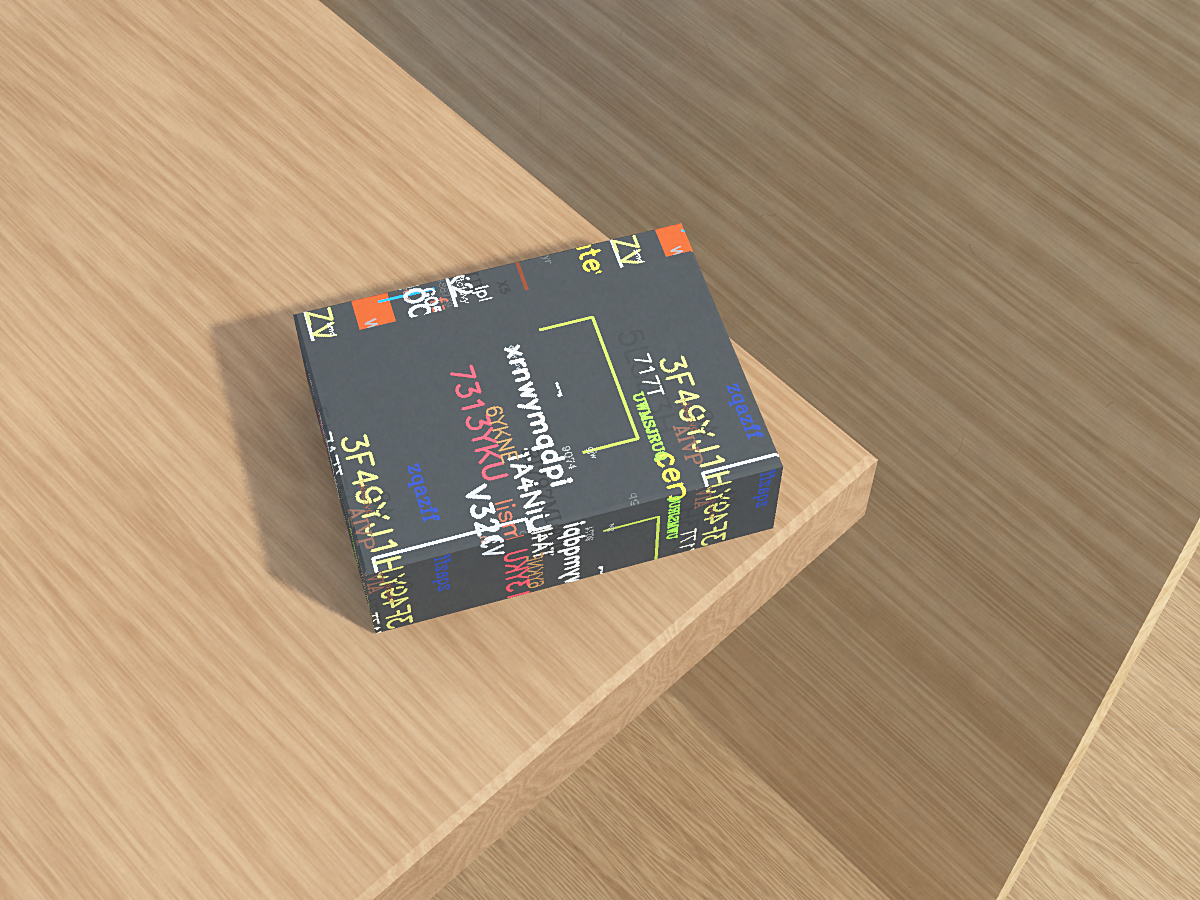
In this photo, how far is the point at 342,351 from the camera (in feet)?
1.43

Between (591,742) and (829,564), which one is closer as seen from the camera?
(591,742)

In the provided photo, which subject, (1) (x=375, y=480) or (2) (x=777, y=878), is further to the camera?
(2) (x=777, y=878)

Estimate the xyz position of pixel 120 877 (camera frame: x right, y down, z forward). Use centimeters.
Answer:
(-10.0, 8.9, 39.9)

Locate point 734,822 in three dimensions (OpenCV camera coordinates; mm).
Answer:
(98, 271, 1387)

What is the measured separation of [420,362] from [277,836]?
0.11 meters

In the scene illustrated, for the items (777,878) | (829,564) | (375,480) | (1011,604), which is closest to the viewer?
(375,480)

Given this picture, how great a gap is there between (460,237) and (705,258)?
0.52m

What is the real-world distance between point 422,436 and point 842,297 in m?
0.53

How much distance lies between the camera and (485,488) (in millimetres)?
417

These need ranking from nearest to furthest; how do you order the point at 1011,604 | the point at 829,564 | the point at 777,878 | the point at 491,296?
the point at 491,296
the point at 1011,604
the point at 829,564
the point at 777,878

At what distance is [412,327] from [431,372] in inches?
0.53

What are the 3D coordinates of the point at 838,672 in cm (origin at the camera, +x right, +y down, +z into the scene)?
(14.8, 13.8, 118.9)

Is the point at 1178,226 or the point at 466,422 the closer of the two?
the point at 466,422

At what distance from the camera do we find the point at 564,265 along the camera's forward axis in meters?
0.45

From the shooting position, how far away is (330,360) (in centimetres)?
43.6

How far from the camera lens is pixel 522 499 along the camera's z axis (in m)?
0.42

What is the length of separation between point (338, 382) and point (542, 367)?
1.82 inches

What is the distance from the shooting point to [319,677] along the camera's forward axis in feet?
1.39

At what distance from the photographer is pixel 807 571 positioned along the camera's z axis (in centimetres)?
113.4

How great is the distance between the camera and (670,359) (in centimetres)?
43.6

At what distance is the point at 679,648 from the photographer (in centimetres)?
44.1
